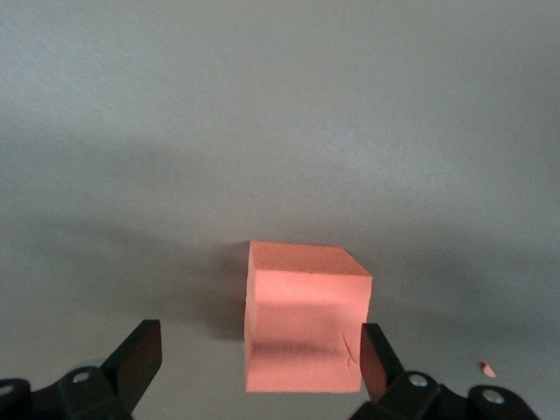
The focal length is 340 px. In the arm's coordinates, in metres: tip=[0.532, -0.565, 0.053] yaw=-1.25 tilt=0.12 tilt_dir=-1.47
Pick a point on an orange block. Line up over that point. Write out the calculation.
Orange block: at (305, 319)
Spot straight below the gripper: (261, 341)
Gap right in the picture ~ 0.021 m
Gap up in the picture ~ 0.013 m
Picture right, in the arm's axes = (cos(yaw), sin(yaw)) = (cos(-1.25), sin(-1.25)) = (0.315, -0.949)
Picture up, in the arm's axes = (-sin(yaw), cos(yaw)) = (0.949, 0.315)
Move = gap right * picture right + gap up * picture up = 0.021 * (0.315, -0.949) + 0.013 * (0.949, 0.315) = (0.019, -0.016) m
Goal = tip + move = (0.532, -0.565) + (0.019, -0.016) = (0.551, -0.581) m
Distance to move = sqrt(0.019**2 + (-0.016)**2) = 0.025 m
Lined up before moving (within 0.02 m)? 0.025 >= 0.02, so no
